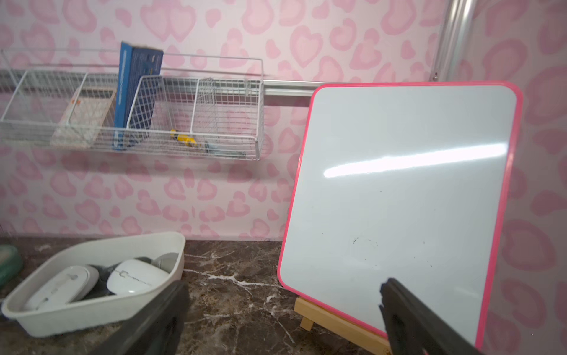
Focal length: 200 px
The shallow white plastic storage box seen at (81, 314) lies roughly 42.6 cm from the fingertips.
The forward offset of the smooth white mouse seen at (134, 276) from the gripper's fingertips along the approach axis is 18.6 cm.
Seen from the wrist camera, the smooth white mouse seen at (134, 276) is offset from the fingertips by 27.2 cm left.
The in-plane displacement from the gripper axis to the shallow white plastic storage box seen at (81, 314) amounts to 32.6 cm left and 24.1 cm down.
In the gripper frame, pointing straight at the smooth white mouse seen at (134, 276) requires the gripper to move down.
